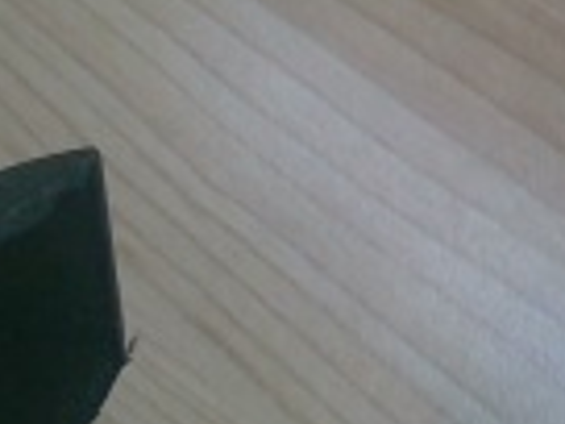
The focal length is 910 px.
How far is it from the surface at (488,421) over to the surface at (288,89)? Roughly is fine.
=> distance from the surface at (488,421) to the surface at (288,89) is roughly 73 mm
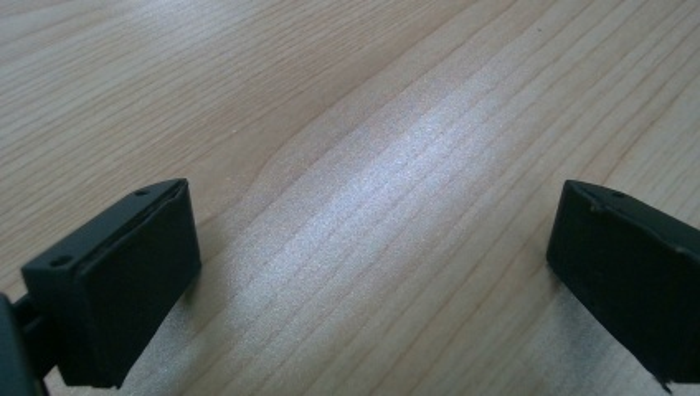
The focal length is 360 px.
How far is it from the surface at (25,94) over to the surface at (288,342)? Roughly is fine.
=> distance from the surface at (25,94) to the surface at (288,342) is roughly 117 mm
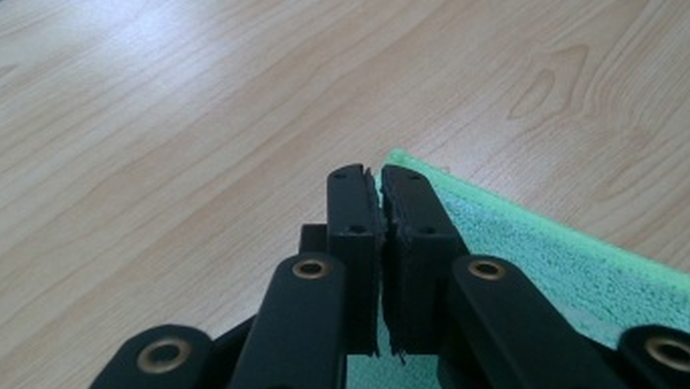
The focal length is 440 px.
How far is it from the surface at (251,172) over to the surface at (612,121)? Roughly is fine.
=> distance from the surface at (251,172) to the surface at (612,121) is roughly 153 mm
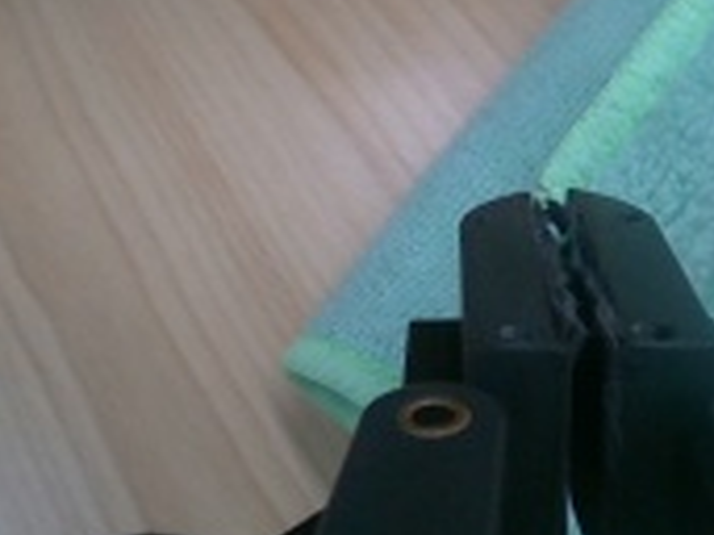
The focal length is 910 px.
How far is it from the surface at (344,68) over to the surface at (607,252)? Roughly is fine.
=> distance from the surface at (344,68) to the surface at (607,252) is roughly 115 mm
